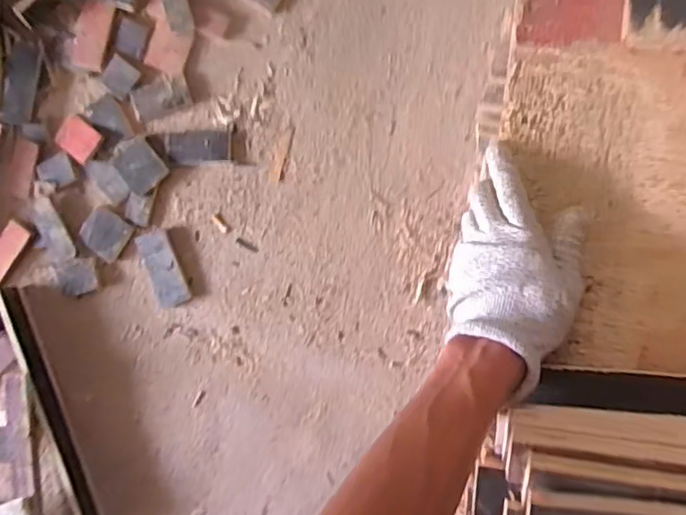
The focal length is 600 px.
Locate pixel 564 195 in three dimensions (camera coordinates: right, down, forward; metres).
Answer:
(0.185, -0.052, 0.483)

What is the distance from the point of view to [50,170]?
1.34 meters

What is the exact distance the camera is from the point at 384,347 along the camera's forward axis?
120.5cm

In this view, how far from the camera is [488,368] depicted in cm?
42.5

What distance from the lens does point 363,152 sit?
120.3 cm

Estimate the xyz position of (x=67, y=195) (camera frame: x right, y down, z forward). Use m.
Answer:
(-0.568, -0.133, 1.326)

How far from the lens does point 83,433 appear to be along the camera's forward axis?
129.9 cm

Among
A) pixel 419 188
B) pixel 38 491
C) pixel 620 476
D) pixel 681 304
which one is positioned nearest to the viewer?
pixel 620 476

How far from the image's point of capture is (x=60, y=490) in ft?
4.33

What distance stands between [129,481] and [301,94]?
2.828 ft

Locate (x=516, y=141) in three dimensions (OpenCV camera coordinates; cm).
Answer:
(14.8, -9.9, 49.6)

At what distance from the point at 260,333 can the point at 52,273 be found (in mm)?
473

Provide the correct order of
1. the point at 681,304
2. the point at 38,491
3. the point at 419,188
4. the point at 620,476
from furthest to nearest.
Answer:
1. the point at 38,491
2. the point at 419,188
3. the point at 681,304
4. the point at 620,476

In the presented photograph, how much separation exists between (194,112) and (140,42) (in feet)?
0.58

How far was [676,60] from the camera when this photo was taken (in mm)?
449

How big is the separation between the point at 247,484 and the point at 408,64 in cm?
90.0

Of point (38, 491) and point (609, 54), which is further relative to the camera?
point (38, 491)

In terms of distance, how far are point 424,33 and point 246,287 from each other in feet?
2.04

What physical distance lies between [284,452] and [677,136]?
1.00 m

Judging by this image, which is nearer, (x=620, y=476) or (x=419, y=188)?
(x=620, y=476)

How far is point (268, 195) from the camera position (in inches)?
49.29

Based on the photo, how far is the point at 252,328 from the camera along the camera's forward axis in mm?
1259
